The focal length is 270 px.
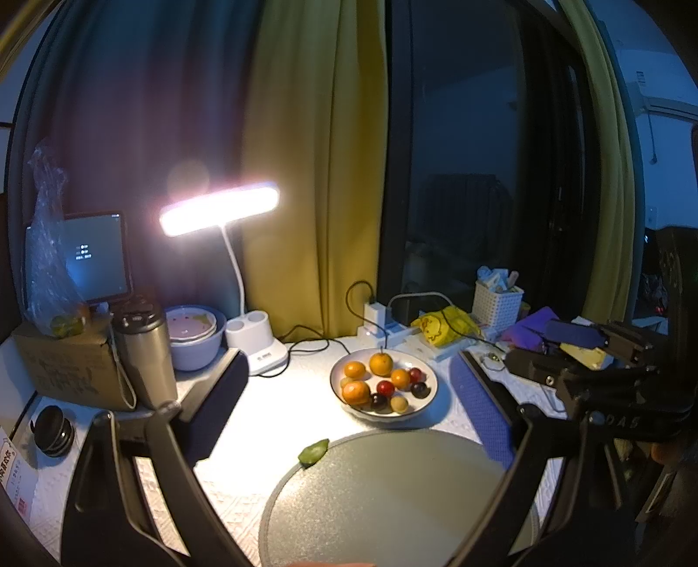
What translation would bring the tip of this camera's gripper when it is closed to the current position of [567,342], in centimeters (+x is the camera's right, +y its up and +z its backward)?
(18.6, -1.7, -3.4)

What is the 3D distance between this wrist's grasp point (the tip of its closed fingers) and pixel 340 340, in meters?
0.458

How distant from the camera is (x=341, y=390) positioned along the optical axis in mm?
405

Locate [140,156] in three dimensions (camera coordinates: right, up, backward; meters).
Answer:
(-0.380, 0.230, -0.340)

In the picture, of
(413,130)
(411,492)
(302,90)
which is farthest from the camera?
(413,130)

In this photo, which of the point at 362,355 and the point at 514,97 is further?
the point at 514,97

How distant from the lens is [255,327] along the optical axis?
0.470 metres

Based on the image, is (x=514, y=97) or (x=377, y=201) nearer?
(x=377, y=201)

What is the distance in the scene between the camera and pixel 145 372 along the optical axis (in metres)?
0.279

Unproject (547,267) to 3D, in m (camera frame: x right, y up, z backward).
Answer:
(0.864, 0.060, -0.914)

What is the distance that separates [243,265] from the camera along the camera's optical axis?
48.5 centimetres

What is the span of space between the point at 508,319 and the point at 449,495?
472 millimetres

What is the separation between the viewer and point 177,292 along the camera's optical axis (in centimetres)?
47.8

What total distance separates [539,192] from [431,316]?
2.757 feet

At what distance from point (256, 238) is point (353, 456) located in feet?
1.265

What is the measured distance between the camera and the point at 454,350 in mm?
524

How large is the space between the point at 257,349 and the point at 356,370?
0.195 m

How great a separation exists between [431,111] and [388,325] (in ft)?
1.808

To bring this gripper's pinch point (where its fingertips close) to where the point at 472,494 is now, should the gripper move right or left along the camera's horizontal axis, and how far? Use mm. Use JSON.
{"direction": "right", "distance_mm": 150}

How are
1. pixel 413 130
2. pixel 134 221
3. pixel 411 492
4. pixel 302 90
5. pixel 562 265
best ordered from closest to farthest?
pixel 411 492
pixel 302 90
pixel 134 221
pixel 413 130
pixel 562 265

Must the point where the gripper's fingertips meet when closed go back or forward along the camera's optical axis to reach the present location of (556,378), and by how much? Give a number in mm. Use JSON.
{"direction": "back", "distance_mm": 20}

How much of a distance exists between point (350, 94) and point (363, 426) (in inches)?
21.38

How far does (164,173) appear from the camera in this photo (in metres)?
0.378

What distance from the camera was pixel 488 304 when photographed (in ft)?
1.875

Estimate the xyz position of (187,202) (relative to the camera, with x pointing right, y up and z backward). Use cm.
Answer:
(-17.6, 8.7, -24.8)

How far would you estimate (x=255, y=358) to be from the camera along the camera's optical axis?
0.464 meters

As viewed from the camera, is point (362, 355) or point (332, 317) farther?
point (332, 317)
